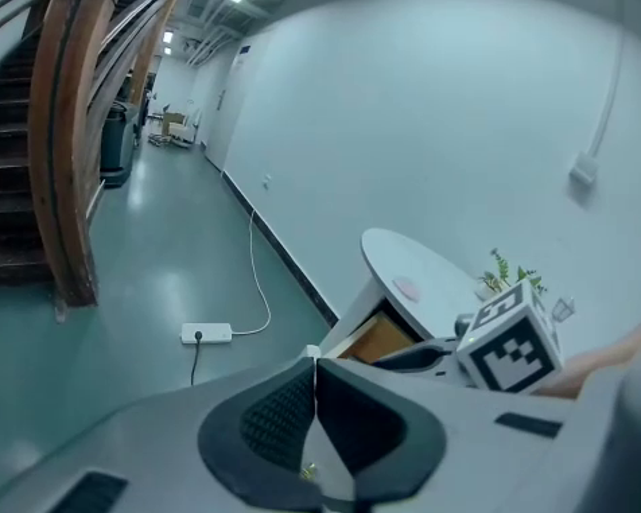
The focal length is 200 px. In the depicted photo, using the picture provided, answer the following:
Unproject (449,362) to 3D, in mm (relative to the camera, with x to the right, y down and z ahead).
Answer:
(127, 105, 169)

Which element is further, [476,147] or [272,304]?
[272,304]

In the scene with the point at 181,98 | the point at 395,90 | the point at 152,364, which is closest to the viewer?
the point at 152,364

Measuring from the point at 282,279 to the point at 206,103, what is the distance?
14.112ft

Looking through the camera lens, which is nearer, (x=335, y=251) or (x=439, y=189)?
(x=439, y=189)

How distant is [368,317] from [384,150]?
86.7cm

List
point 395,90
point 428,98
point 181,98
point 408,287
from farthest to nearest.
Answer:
point 181,98 → point 395,90 → point 428,98 → point 408,287

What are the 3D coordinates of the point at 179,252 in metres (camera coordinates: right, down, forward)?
(-0.904, -0.027, 1.149)

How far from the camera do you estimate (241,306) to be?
3.500ft

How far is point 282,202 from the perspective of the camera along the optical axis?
156.9 centimetres

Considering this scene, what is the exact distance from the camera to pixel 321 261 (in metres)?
1.31

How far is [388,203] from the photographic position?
0.96 metres

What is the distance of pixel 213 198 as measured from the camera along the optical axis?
1.92 meters

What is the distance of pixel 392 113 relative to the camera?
0.90 metres

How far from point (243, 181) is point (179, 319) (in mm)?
1678

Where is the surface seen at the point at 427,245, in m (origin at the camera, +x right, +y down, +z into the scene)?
(0.472, -0.048, 0.841)

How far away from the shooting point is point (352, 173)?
110.0cm

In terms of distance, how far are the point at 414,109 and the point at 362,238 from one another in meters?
0.85

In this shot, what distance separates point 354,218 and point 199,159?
3.02 m

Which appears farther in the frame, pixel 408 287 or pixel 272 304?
pixel 272 304

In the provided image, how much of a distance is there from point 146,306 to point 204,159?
2.96m

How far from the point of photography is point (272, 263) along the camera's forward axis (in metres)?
1.50

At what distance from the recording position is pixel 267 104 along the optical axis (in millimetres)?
1700
